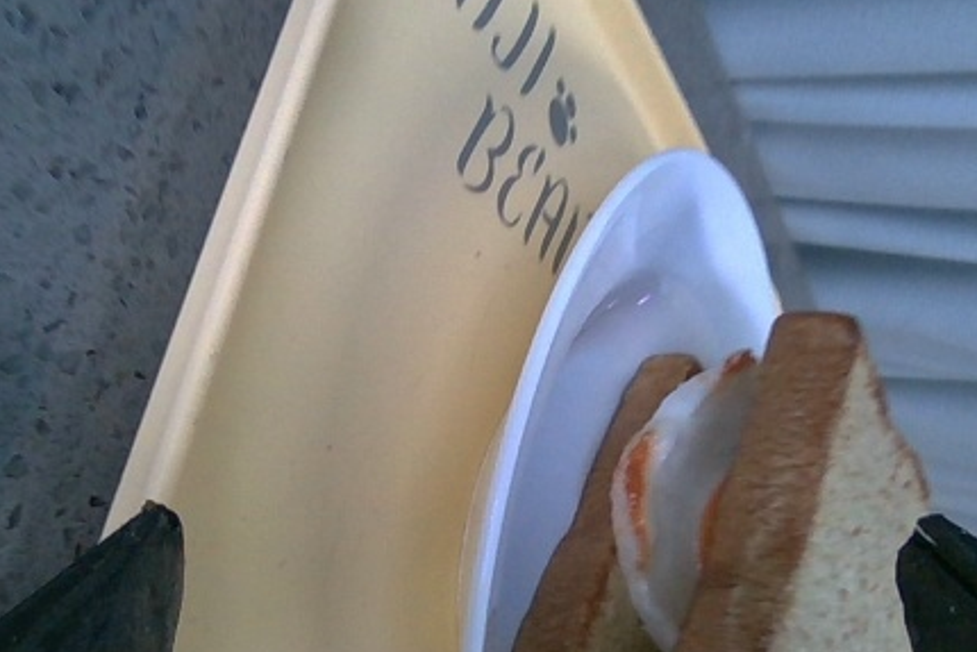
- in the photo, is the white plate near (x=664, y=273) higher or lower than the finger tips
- higher
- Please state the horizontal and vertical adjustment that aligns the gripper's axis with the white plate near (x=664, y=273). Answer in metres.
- 0.048 m to the right, 0.033 m down
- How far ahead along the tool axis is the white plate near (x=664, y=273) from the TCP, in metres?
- 0.140 m
